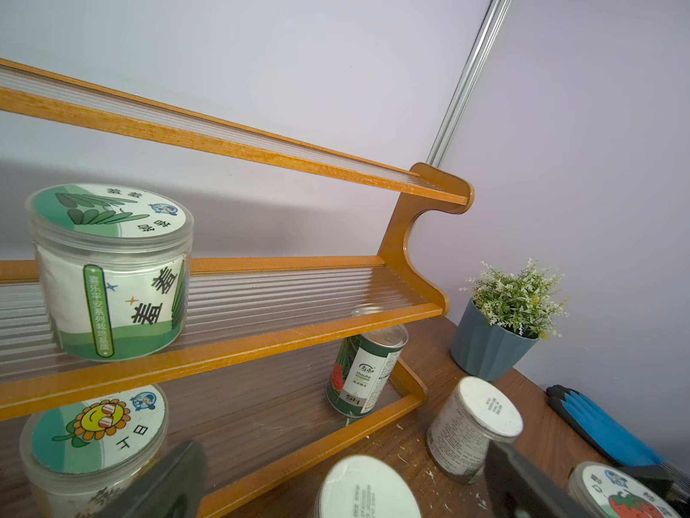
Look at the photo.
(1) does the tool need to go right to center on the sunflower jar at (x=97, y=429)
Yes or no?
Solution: No.
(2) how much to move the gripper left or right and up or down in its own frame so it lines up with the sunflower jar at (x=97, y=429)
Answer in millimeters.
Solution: Left by 171 millimetres; down by 91 millimetres.
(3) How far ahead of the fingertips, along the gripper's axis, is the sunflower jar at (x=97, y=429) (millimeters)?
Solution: 76 millimetres.
